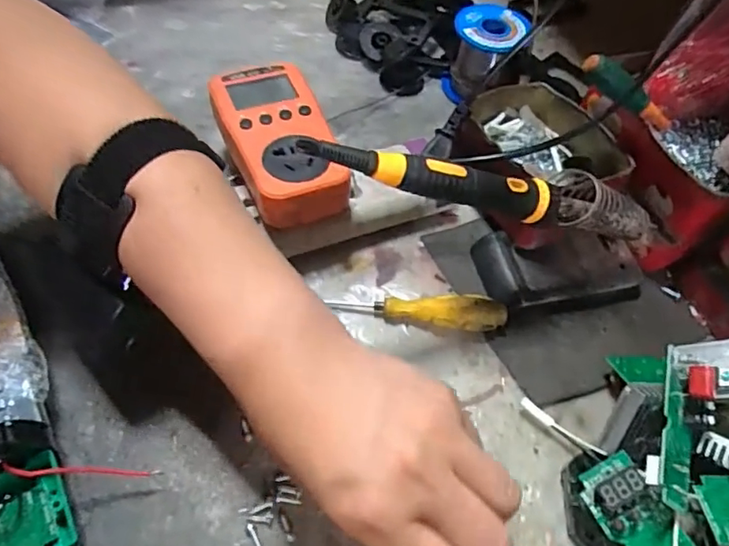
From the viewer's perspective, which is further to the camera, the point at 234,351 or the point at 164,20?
the point at 164,20

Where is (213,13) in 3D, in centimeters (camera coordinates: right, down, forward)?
(-14.2, -24.3, 52.1)

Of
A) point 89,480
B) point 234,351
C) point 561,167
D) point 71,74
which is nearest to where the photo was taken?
point 234,351

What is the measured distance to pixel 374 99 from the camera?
0.478 m

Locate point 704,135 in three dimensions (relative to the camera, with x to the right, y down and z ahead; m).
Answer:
(0.233, -0.094, 0.380)

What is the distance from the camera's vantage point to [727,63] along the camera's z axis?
355 mm

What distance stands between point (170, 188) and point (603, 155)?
306 mm

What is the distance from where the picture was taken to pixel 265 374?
0.226 metres

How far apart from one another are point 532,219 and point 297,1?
1.208ft

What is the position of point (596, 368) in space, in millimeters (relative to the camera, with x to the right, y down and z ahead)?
(148, 61, 353)

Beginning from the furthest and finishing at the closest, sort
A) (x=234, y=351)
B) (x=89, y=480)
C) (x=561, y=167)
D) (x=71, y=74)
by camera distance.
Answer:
(x=561, y=167) > (x=89, y=480) > (x=71, y=74) > (x=234, y=351)

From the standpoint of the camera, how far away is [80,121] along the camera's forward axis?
9.88 inches

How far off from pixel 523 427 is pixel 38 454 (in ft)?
0.864

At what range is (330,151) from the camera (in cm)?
25.8

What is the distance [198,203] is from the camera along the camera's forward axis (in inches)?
9.88

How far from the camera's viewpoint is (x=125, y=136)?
25.3cm

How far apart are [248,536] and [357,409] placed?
0.406ft

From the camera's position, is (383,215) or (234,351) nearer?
(234,351)

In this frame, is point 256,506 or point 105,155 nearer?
point 105,155

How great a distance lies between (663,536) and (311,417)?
201 millimetres

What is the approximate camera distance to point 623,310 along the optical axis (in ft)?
1.266

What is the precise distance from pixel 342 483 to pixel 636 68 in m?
0.367

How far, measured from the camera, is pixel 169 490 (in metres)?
0.296
